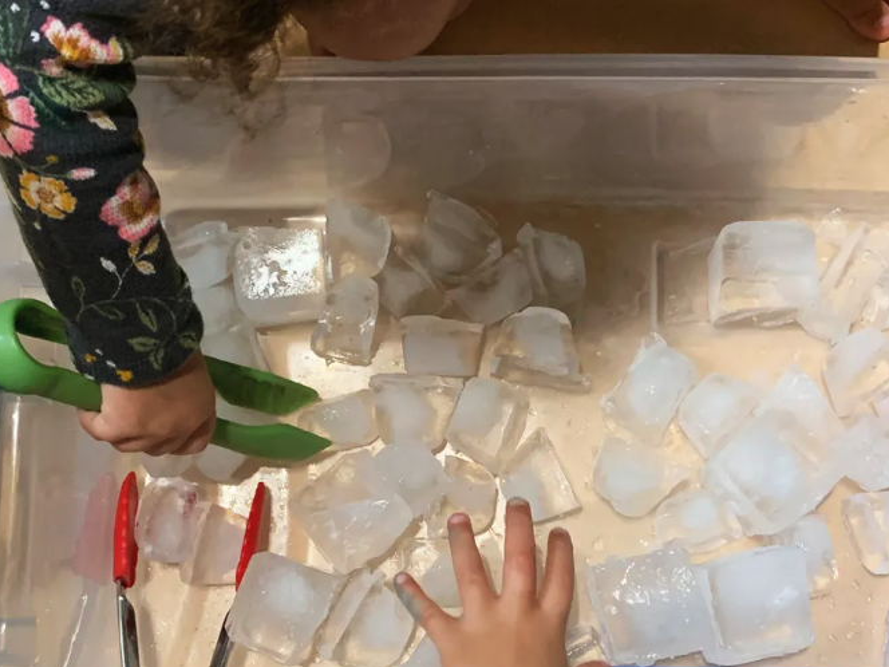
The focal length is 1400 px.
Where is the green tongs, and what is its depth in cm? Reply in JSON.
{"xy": [87, 393], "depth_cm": 58.3}
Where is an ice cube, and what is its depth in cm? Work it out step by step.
Position in the image: (773, 473)
Edge pixels: (707, 488), (838, 457)
Apparent span = √((838 - 707)² + (488 - 457)²) = 135 px
True span ≈ 6.5 cm
Distance from the camera = focal length × true span / apparent span = 1400 × 6.5 / 135 = 67.4 cm
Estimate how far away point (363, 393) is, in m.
0.70
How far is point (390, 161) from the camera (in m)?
0.70
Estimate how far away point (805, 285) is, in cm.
68.8
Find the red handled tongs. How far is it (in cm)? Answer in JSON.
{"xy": [123, 576], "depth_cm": 66.5}
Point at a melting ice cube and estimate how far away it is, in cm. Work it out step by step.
Position in the image: (759, 606)
Edge pixels: (738, 664), (781, 547)
Apparent span = √((781 - 738)² + (664 - 547)²) = 125 px
True span ≈ 5.9 cm
Distance from the camera = focal length × true span / apparent span = 1400 × 5.9 / 125 = 66.1 cm
